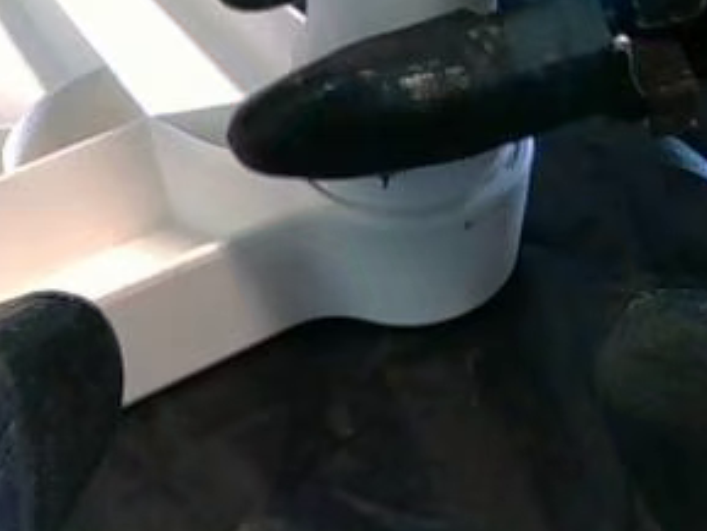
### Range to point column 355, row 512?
about 19.4 centimeters

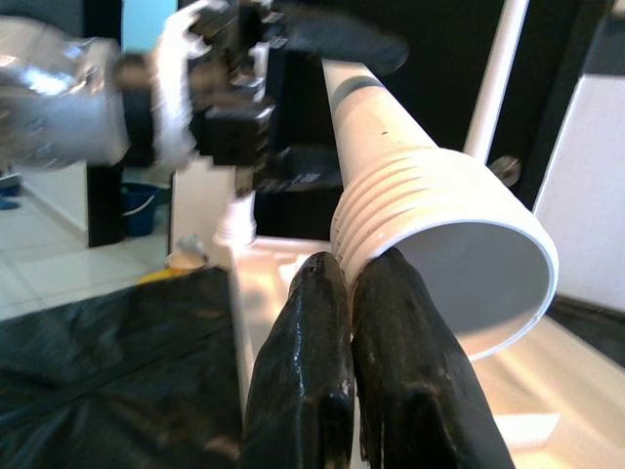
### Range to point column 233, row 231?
about 47.2 centimeters

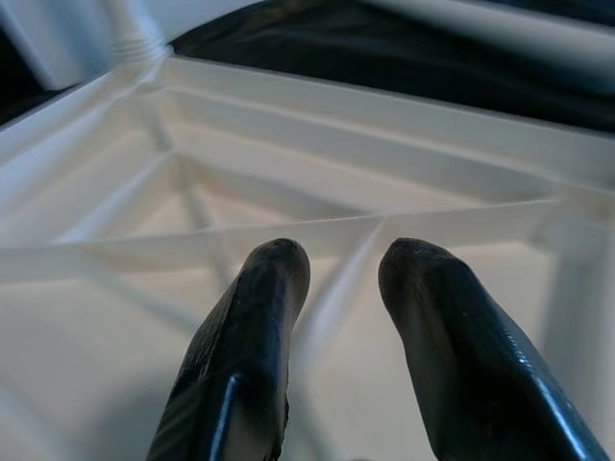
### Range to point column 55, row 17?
about 38.5 centimeters

